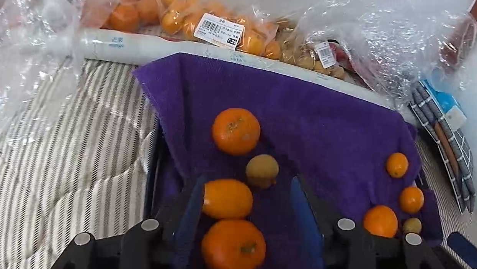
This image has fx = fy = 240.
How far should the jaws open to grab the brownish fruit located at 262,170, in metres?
Approximately 0.027 metres.

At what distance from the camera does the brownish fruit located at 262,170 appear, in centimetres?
Approximately 18.5 centimetres.

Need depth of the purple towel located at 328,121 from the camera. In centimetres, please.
Approximately 27.3 centimetres.

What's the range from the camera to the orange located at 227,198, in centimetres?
Approximately 15.4 centimetres.

